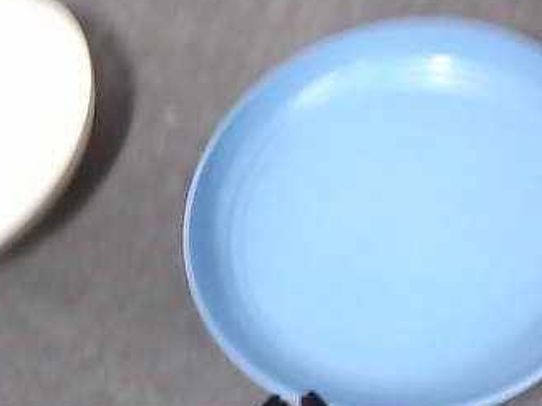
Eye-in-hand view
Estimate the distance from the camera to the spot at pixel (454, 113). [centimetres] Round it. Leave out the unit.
37
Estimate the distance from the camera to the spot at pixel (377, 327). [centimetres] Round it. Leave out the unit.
33
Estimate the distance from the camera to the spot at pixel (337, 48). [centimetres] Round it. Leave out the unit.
39
